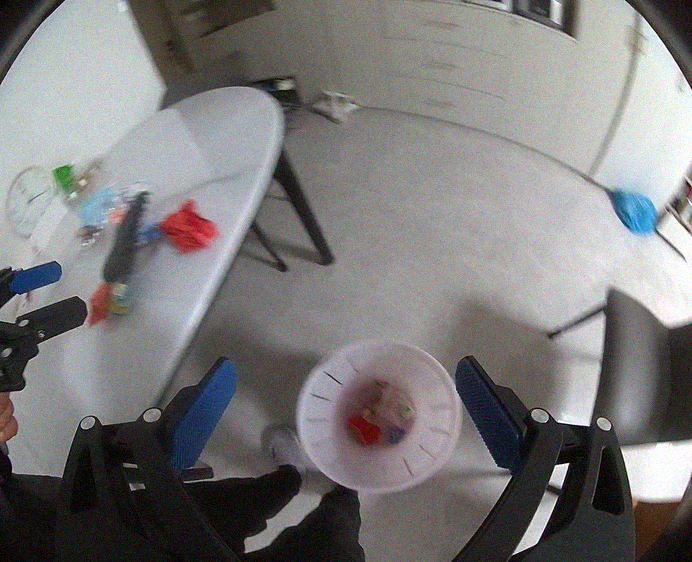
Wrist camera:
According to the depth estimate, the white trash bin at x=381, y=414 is fifty-four centimetres from the camera.
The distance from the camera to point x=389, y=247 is one hundred twelve centimetres.
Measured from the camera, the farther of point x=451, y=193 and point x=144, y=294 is point x=451, y=193.
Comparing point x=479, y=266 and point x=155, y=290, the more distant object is point x=479, y=266.
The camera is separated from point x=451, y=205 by one hundred nineteen centimetres.
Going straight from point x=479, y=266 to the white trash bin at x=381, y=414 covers seventy-seven centimetres.
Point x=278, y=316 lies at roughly one hundred four centimetres from the camera.
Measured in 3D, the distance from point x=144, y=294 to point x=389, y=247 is ninety-eight centimetres.
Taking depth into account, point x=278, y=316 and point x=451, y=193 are one hundred one centimetres apart.
